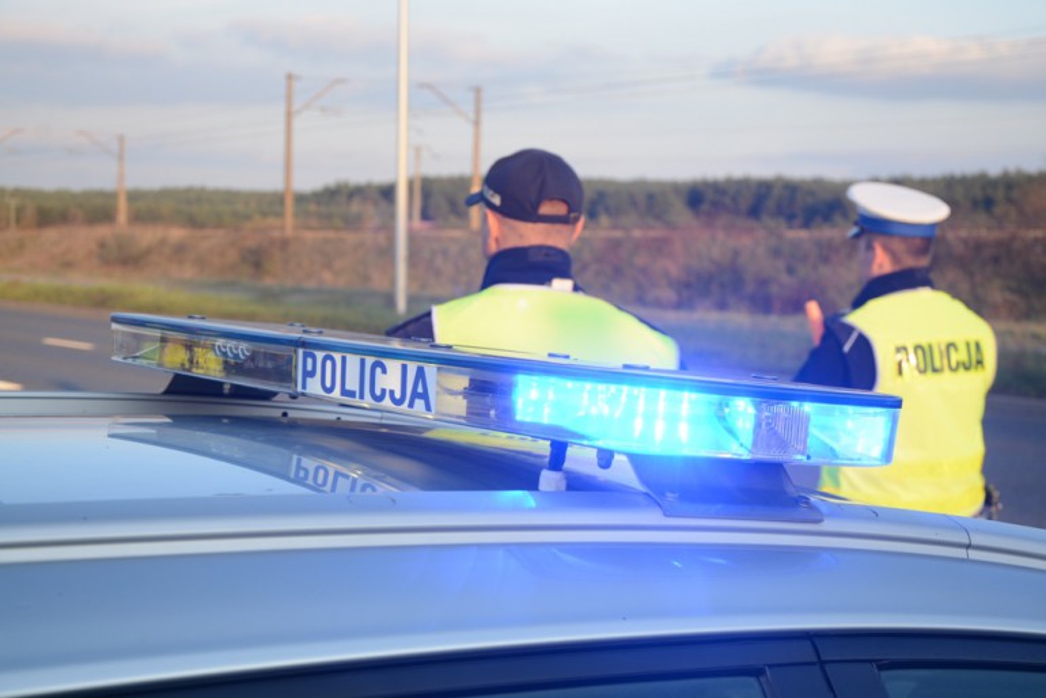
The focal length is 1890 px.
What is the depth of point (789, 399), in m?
2.772
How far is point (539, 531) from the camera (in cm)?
269.7
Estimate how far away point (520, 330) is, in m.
3.934
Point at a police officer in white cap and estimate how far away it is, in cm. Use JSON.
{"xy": [908, 359], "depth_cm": 426.7}
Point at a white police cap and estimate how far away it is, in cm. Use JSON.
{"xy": [895, 211], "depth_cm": 447.4}
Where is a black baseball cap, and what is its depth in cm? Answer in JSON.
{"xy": [530, 188], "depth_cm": 414.6}
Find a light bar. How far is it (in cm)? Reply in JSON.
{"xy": [526, 390], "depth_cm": 284.2}
